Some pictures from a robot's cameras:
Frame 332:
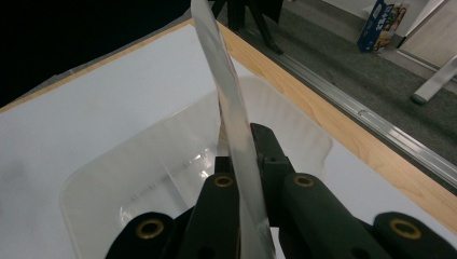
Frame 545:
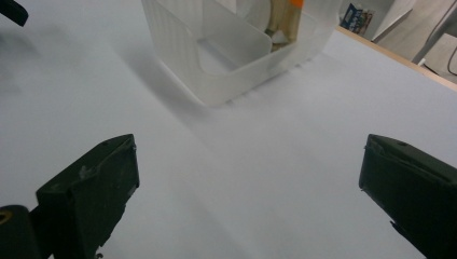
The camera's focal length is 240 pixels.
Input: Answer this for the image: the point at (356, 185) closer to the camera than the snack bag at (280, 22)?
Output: Yes.
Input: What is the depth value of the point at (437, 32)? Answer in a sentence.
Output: The z-distance from the camera to the point at (437, 32) is 1.373 metres.
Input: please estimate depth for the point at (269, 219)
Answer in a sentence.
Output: The camera sees the point at (269, 219) at a depth of 0.194 metres.
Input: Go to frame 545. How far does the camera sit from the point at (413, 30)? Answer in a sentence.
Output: By my estimate, the point at (413, 30) is 1.802 metres from the camera.
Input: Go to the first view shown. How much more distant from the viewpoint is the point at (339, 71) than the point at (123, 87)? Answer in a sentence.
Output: Along the optical axis, the point at (339, 71) is offset behind the point at (123, 87) by 0.895 metres.
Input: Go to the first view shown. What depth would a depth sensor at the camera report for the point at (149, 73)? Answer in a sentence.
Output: The range from the camera to the point at (149, 73) is 0.412 metres.
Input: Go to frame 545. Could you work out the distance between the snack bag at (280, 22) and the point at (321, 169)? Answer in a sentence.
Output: The segment joining the snack bag at (280, 22) and the point at (321, 169) has a length of 0.165 metres.
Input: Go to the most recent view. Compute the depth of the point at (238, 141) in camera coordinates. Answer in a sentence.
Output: Measured from the camera, the point at (238, 141) is 0.239 metres away.
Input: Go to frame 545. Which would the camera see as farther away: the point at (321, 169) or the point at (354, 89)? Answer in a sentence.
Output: Of the point at (321, 169) and the point at (354, 89), the one farther from the camera is the point at (354, 89).
